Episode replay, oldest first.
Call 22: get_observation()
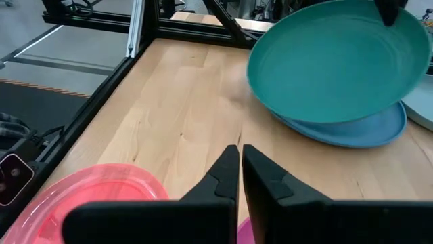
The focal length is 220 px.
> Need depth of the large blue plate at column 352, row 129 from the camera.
approx. 35.1 centimetres
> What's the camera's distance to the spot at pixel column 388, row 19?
approx. 31.4 centimetres
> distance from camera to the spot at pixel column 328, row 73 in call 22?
approx. 35.2 centimetres
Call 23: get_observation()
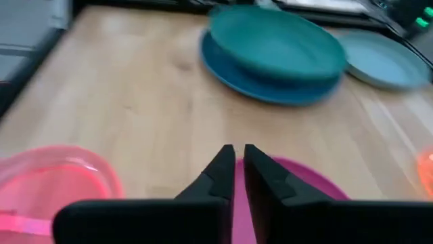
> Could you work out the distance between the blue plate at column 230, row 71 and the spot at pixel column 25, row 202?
approx. 29.3 centimetres
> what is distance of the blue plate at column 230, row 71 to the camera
approx. 34.8 centimetres
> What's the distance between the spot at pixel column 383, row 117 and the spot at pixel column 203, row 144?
approx. 29.7 centimetres
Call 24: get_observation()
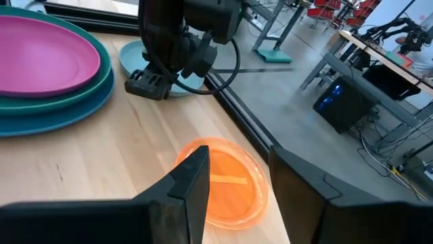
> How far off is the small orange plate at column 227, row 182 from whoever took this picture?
approx. 35.0 centimetres
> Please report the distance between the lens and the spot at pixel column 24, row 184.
approx. 23.5 centimetres
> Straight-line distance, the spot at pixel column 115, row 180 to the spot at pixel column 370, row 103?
approx. 303.3 centimetres
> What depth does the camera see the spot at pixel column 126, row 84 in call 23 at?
approx. 32.8 centimetres
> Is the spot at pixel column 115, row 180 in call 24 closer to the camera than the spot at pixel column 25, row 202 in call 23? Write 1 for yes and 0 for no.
0
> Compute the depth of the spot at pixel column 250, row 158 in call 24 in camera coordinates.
approx. 40.9 centimetres
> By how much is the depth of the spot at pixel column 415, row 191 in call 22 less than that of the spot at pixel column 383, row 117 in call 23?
6.5 centimetres
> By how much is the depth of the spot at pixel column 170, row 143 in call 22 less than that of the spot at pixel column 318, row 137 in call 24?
220.2 centimetres
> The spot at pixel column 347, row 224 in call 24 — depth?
approx. 5.1 centimetres
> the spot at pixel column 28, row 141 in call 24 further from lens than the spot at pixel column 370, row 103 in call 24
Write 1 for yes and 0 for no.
0
